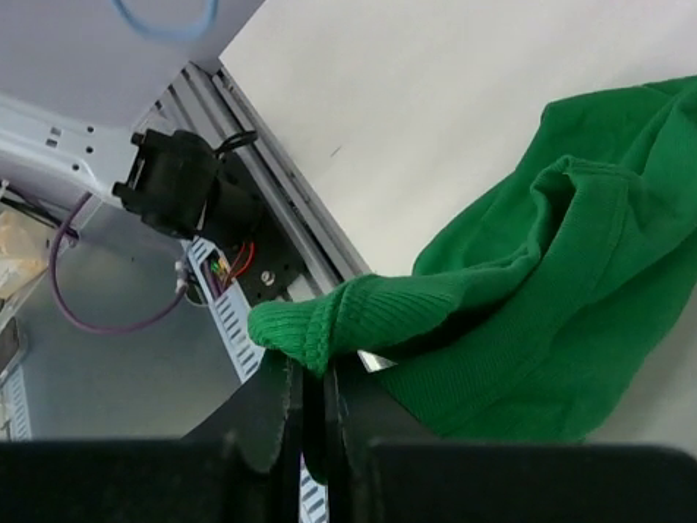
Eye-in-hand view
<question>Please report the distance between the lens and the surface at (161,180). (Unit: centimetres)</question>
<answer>about 47.8 centimetres</answer>
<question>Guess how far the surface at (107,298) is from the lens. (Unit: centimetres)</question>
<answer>about 72.2 centimetres</answer>
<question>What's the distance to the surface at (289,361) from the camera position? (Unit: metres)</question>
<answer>about 0.112 metres</answer>
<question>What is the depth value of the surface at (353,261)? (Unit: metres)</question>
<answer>about 0.520 metres</answer>
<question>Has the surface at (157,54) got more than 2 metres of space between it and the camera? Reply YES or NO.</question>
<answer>NO</answer>
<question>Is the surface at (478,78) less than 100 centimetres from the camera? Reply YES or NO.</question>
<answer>YES</answer>
